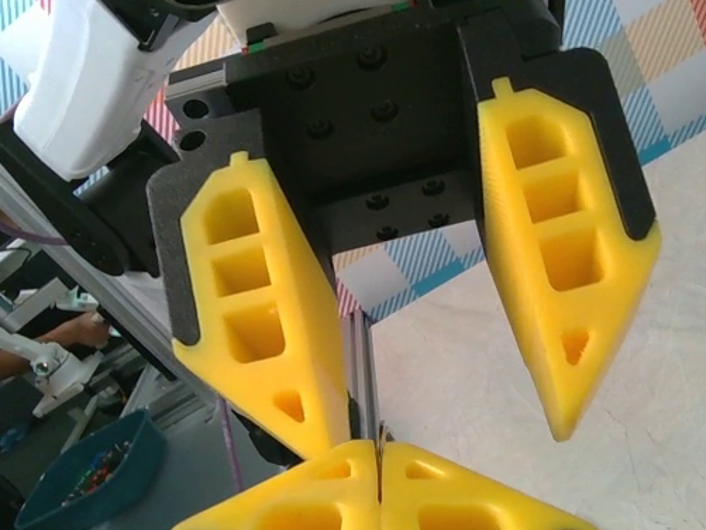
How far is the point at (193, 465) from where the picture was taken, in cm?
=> That's 81.9cm.
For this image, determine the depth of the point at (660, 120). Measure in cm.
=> 77.4cm from the camera.
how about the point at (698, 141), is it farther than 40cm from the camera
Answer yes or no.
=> yes
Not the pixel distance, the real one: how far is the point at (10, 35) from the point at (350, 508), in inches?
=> Roughly 32.9in in a straight line.
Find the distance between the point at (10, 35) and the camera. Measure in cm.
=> It's about 70.9cm away.
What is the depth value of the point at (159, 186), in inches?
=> 4.7in from the camera.
